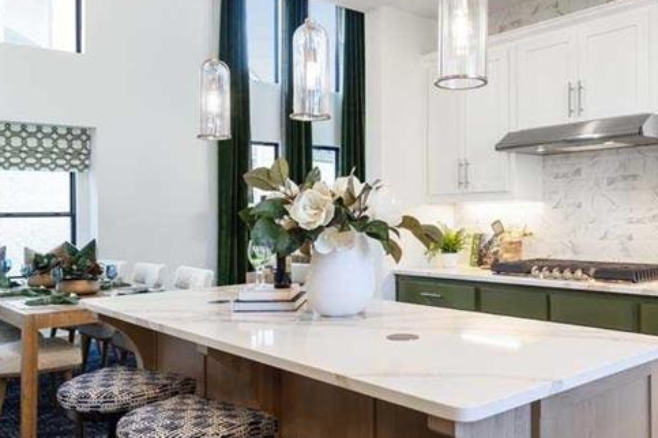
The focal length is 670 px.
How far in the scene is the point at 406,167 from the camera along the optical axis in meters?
4.50

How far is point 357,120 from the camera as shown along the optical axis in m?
8.00

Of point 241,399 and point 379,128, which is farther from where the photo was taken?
point 379,128

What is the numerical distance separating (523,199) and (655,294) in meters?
1.27

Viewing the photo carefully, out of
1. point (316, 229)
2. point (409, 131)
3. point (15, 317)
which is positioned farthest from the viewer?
point (409, 131)

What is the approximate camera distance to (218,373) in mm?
2494

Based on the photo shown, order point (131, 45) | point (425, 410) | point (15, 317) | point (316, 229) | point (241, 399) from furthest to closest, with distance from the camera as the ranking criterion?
point (131, 45) → point (15, 317) → point (241, 399) → point (316, 229) → point (425, 410)

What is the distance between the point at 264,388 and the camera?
2.27 meters

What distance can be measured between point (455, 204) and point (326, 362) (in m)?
3.32

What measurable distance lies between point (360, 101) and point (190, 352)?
570 centimetres

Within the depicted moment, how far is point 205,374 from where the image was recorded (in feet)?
8.48

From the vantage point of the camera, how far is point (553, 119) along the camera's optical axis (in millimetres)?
3743

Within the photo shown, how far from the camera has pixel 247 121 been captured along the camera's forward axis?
7367mm

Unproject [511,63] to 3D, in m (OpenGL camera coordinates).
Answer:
(1.13, 0.96, -3.99)

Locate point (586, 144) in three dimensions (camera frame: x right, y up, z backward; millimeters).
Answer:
(1425, 410, -3562)

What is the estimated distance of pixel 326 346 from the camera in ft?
5.57

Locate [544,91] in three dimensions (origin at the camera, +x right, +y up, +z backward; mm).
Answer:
(1268, 747, -3803)

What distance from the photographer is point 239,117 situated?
7.30 metres

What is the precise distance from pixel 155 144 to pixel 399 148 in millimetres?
3425

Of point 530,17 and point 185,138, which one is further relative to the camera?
point 185,138

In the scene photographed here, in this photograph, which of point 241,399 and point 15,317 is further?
point 15,317

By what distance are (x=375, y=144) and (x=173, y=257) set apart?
3382mm

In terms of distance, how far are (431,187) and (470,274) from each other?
826 millimetres
